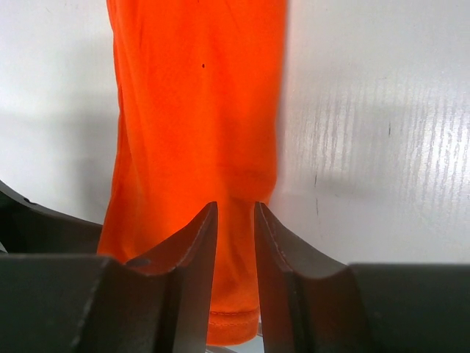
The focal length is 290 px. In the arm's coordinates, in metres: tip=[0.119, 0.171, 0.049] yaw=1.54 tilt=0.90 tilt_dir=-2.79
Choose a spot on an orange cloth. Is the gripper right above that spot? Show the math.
Orange cloth: pixel (198, 62)
Spot straight below the gripper: (253, 205)
Error right in the image ≈ -0.035 m
Error up in the image ≈ 0.087 m
Image right, in the arm's axes = (cos(yaw), sin(yaw)) = (cos(1.54), sin(1.54)) = (0.031, 1.000)
Image up, in the arm's axes = (-sin(yaw), cos(yaw)) = (-1.000, 0.031)
Move = error right × image right + error up × image up = -0.035 × (0.031, 1.000) + 0.087 × (-1.000, 0.031) = (-0.088, -0.032) m
Target = tip + move = (0.119, 0.171) + (-0.088, -0.032) = (0.031, 0.139) m
Length of the move = √((-0.088)² + (-0.032)²) = 0.094 m
Lined up (within 0.02 m)? 0.094 ≥ 0.02, so no
